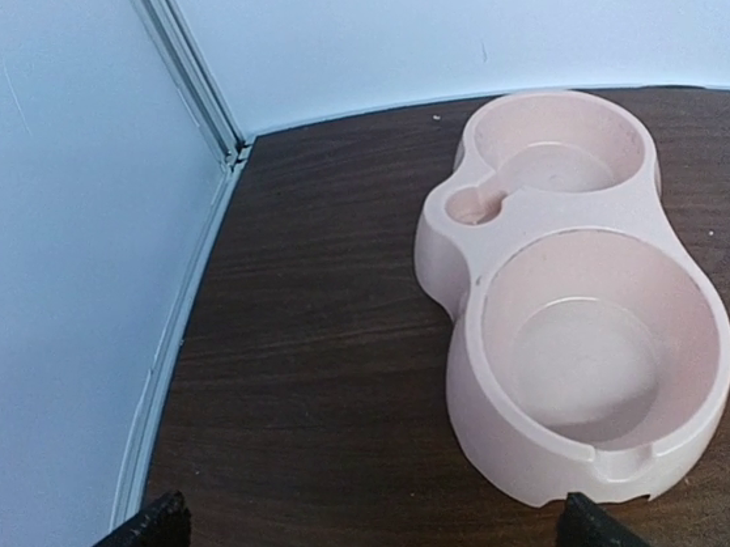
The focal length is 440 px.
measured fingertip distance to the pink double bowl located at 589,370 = 17.7 cm
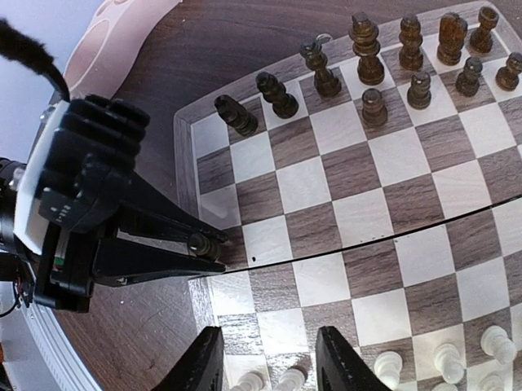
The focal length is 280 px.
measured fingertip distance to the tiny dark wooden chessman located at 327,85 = 14.5 cm
